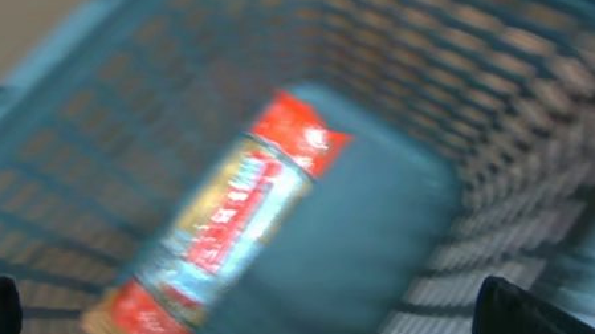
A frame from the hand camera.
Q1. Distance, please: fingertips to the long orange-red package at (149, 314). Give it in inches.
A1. 14

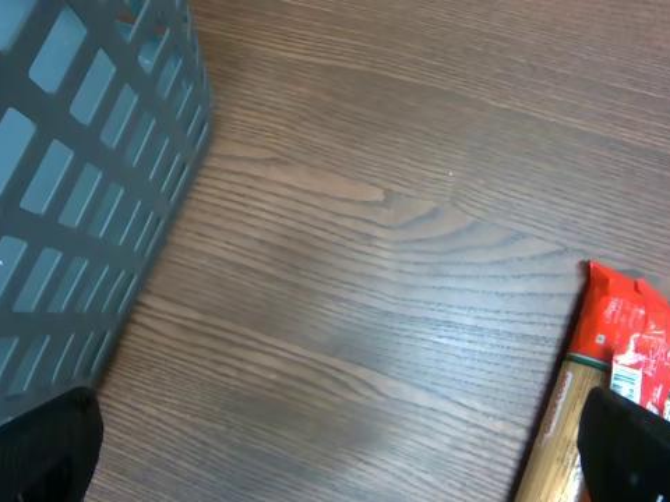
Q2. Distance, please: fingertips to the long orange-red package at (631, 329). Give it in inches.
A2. 10

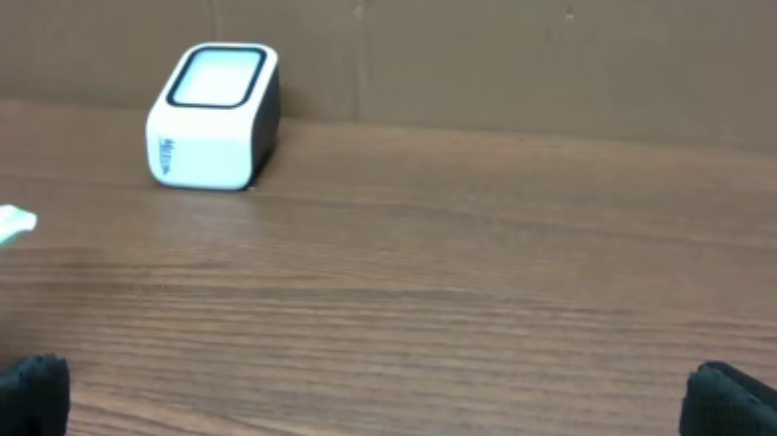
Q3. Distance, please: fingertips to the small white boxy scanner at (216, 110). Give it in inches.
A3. 18

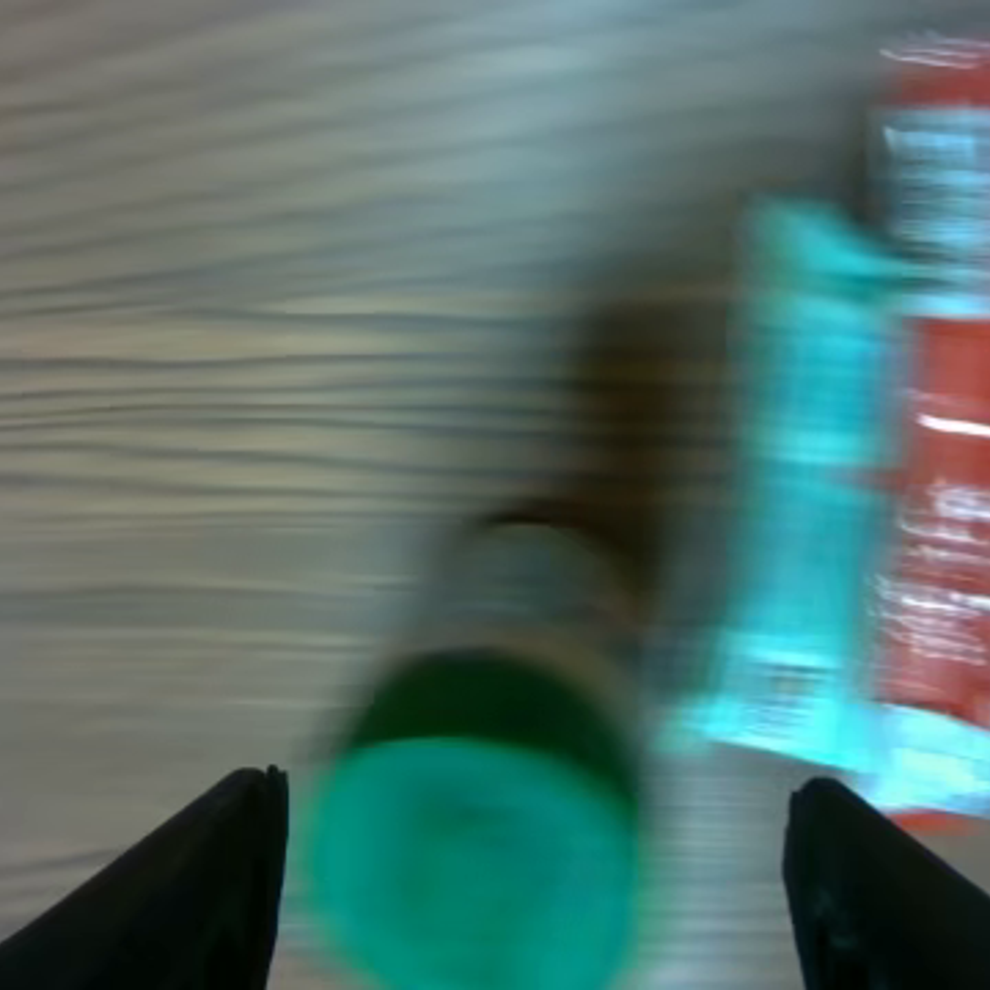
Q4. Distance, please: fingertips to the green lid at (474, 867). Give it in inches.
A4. 2

